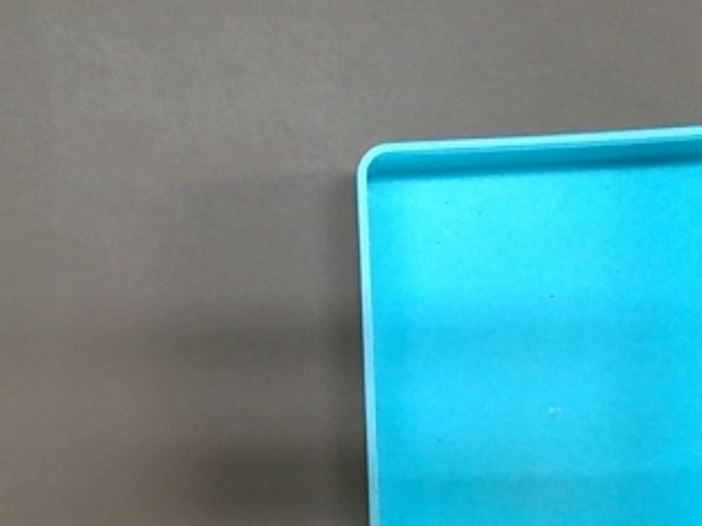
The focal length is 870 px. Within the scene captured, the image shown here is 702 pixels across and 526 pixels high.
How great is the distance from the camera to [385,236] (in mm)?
518

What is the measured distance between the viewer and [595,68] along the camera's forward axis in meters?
0.522

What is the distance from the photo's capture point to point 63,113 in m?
0.500

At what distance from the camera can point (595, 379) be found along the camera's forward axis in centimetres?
53.3

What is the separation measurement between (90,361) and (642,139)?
32.5cm

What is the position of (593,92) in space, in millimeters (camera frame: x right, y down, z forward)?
(136, -95, 523)

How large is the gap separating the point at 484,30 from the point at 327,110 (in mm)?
99

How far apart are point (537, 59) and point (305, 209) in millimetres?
156

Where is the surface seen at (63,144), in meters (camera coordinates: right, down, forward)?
(-0.169, -0.070, 0.501)

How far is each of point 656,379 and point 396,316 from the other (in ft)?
0.525

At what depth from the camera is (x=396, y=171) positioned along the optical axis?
1.680 ft

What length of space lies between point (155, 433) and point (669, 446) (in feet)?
1.025

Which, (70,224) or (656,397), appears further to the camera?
(656,397)

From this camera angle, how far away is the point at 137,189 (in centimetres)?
50.6

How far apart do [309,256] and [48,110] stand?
0.575 feet

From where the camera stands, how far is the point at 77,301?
1.661ft

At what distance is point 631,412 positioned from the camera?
536 mm

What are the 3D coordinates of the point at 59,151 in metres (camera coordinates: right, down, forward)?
(-0.172, -0.066, 0.501)

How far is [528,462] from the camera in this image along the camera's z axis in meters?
0.532
